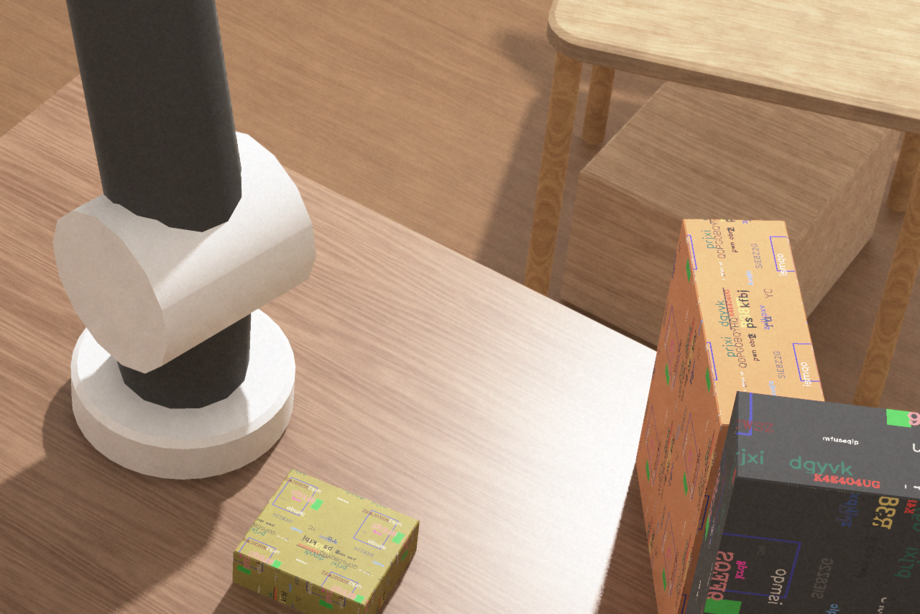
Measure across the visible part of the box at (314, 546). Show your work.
True size ≈ 8.8 cm
Edge pixels: (255, 522), (396, 580)
Size in the image = sqrt((396 - 255)^2 + (580 - 522)^2) = 152 px
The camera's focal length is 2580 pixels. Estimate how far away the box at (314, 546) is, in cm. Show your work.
Depth = focal length * true size / size in the image = 2580 * 8.8 / 152 = 149.4 cm
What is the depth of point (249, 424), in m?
1.538
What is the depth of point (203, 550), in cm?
151.0
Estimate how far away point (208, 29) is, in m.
1.405
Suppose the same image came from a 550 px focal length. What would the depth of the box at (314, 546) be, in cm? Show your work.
Depth = focal length * true size / size in the image = 550 * 8.8 / 152 = 31.8 cm
